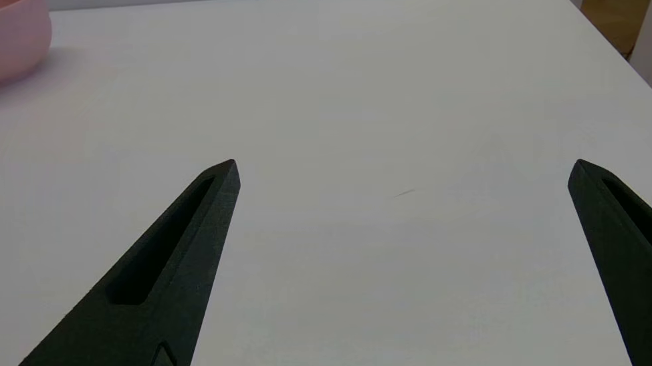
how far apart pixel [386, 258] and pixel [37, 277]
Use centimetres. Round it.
~23 cm
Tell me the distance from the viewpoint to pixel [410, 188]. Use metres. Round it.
~0.31 m
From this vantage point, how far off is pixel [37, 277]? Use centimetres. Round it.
~30 cm
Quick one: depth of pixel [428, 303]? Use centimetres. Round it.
~25 cm
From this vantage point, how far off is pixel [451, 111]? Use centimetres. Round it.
~37 cm
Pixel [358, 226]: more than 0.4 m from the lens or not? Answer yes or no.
no
